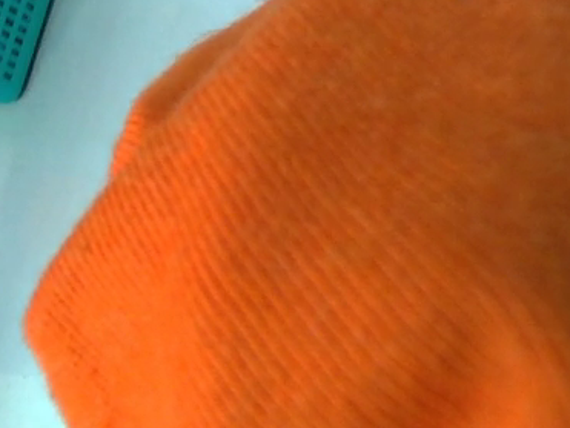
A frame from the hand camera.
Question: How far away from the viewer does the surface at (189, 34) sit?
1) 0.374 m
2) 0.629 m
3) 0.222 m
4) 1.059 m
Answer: 1

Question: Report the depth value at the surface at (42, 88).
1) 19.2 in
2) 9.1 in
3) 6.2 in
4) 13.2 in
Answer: 1

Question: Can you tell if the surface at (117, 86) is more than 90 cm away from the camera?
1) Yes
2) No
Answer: 2

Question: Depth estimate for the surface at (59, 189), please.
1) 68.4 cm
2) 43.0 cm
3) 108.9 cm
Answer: 2

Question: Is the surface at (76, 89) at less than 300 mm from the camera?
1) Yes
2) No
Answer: 2

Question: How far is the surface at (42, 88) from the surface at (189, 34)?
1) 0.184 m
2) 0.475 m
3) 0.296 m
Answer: 1

